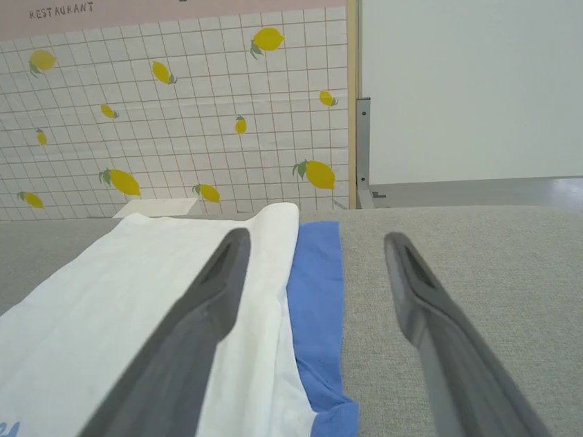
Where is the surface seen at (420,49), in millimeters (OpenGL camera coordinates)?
(362, 472, -921)

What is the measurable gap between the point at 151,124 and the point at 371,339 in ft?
2.891

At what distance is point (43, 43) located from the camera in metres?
0.857

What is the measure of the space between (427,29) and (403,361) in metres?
0.937

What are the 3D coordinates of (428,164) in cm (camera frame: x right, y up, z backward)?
(44.9, 17.6, -109.5)

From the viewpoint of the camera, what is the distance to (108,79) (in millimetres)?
890

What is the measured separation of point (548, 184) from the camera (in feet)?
3.820

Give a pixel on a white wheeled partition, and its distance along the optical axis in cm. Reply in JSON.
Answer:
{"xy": [519, 64], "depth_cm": 91.1}

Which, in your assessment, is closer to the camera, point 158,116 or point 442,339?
point 442,339

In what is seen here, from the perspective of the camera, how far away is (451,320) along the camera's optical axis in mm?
74

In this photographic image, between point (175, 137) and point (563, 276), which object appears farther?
point (175, 137)

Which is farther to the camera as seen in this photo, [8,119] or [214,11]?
[8,119]

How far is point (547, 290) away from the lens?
1.004ft

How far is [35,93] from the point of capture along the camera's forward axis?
3.052 feet

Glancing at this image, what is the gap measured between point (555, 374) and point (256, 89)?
816mm

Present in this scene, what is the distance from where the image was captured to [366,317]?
0.954 ft

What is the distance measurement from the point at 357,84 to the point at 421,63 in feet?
0.627

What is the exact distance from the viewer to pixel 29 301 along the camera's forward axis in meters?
0.350
